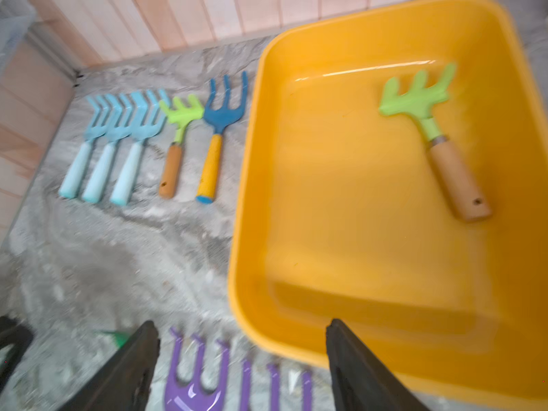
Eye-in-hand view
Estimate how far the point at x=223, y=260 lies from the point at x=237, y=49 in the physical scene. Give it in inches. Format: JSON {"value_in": 14.9}
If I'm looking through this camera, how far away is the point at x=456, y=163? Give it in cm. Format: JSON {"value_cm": 26.2}
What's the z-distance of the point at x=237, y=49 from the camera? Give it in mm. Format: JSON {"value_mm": 440}
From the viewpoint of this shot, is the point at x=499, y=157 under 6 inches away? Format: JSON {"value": false}
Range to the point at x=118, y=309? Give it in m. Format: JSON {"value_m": 0.304}
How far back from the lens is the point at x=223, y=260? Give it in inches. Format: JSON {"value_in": 11.8}
